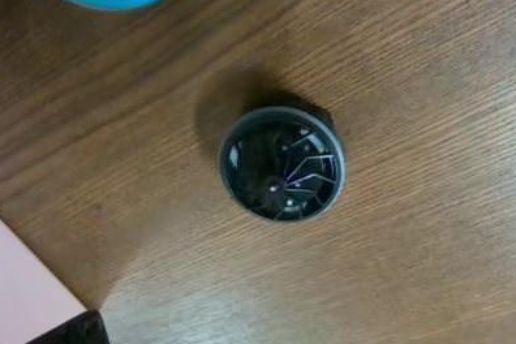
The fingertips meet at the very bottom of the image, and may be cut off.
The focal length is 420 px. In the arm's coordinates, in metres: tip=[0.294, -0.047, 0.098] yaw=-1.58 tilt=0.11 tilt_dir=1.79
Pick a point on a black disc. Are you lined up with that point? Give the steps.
Black disc: pixel (283, 164)
Where the gripper would land: (334, 173)
Error right in the picture ~ -0.020 m
Error up in the picture ~ 0.004 m
Picture right, in the arm's axes = (cos(yaw), sin(yaw)) = (cos(-1.58), sin(-1.58)) = (-0.009, -1.000)
Picture up, in the arm's axes = (-sin(yaw), cos(yaw)) = (1.000, -0.009)
Move = error right * picture right + error up * picture up = -0.020 * (-0.009, -1.000) + 0.004 * (1.000, -0.009) = (0.004, 0.020) m
Goal = tip + move = (0.294, -0.047) + (0.004, 0.020) = (0.298, -0.027) m
Distance to move = sqrt(0.004**2 + 0.020**2) = 0.02040 m
Lined up (within 0.02 m)? 0.02040 >= 0.02, so no
